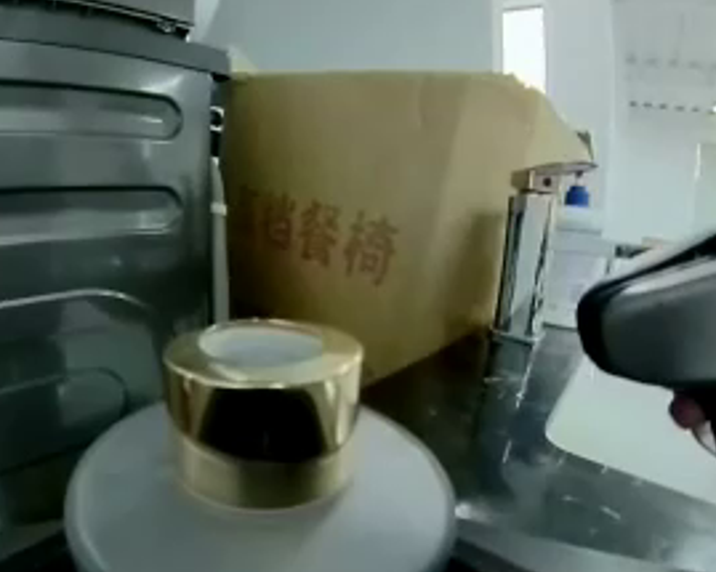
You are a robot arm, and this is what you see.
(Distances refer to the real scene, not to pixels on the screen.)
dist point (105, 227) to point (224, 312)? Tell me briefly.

My estimate is 18.8 centimetres.

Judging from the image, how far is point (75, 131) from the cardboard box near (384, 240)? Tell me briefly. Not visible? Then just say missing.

Looks like 37.6 centimetres.

